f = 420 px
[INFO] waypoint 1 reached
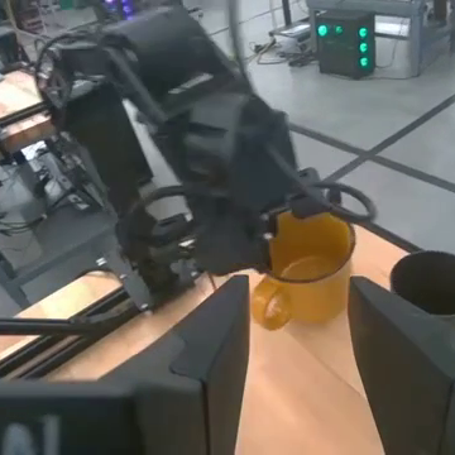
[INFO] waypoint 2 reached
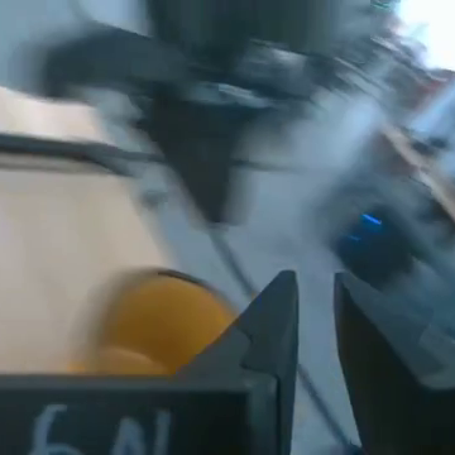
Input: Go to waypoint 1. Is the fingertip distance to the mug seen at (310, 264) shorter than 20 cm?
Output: no
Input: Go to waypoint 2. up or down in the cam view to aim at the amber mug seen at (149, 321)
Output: It has to go down to point at the amber mug seen at (149, 321).
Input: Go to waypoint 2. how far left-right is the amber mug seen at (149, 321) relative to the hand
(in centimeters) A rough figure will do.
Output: Estimate: 9 cm left.
